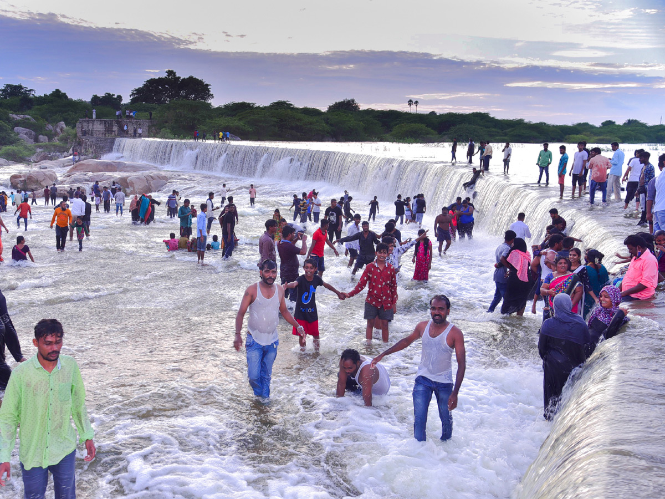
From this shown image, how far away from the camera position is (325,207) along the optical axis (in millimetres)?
25969

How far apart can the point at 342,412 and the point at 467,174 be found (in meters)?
17.2

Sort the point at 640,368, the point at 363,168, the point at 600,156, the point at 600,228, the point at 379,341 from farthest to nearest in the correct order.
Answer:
the point at 363,168 → the point at 600,156 → the point at 600,228 → the point at 379,341 → the point at 640,368

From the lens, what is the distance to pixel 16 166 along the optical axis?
165 ft

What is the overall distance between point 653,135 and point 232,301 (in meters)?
74.3

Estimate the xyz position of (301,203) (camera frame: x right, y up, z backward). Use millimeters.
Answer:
(-1144, 1670, -19656)

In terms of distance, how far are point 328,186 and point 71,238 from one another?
18.2 meters

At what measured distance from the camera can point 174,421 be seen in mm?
5793

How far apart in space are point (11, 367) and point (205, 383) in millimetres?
2717

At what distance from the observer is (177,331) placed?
881 centimetres

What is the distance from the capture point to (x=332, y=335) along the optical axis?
8570mm

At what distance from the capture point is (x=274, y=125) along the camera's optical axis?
66.6m

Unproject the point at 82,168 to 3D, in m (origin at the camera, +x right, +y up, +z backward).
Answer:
(-18.79, 6.07, -40.50)

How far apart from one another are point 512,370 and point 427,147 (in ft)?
136

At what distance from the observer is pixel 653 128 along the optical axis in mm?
71438

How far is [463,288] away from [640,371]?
7084 millimetres

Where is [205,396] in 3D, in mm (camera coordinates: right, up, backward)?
(-1499, -1742, -6371)

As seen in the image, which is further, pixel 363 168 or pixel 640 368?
pixel 363 168

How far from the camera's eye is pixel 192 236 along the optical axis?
1638 centimetres

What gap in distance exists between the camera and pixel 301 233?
9.53m

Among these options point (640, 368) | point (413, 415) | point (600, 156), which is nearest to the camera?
point (640, 368)

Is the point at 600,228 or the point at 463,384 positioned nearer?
the point at 463,384

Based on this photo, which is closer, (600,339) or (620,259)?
(600,339)
